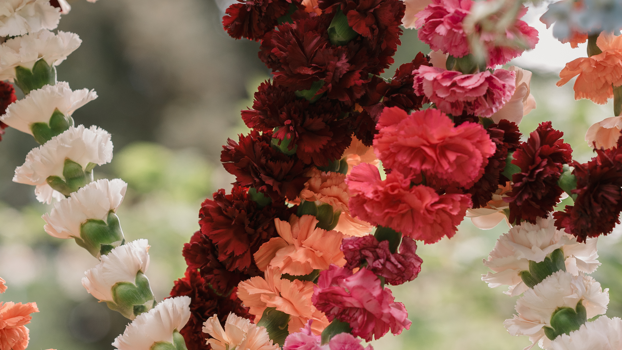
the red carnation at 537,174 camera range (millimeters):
632
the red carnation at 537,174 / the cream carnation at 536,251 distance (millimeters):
48
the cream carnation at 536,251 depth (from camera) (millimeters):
649
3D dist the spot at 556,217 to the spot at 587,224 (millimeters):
24
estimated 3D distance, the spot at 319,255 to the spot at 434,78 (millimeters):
125
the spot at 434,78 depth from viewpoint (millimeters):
601
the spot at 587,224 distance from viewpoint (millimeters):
616
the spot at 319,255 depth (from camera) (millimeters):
649
